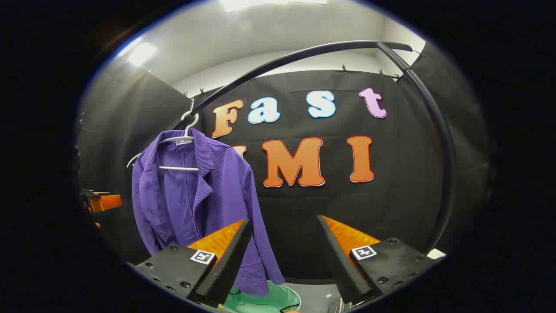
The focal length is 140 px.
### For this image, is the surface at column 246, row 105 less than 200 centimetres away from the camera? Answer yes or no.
yes

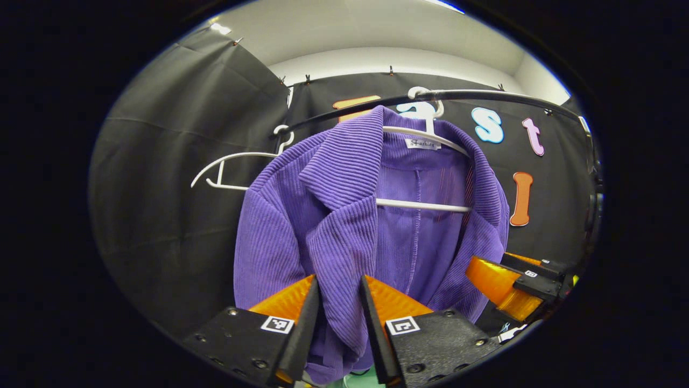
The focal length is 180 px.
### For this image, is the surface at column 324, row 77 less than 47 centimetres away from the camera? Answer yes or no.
no

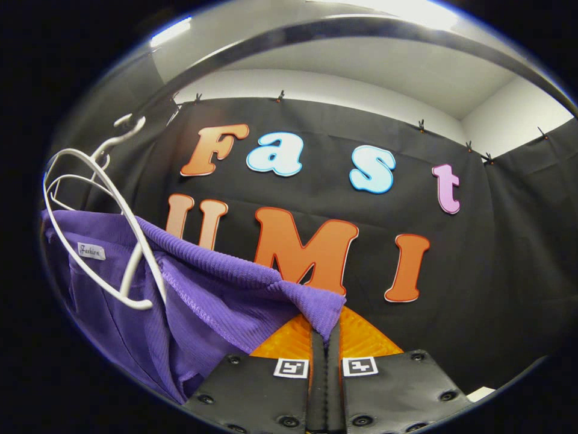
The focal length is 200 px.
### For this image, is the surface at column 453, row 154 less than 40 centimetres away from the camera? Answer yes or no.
no

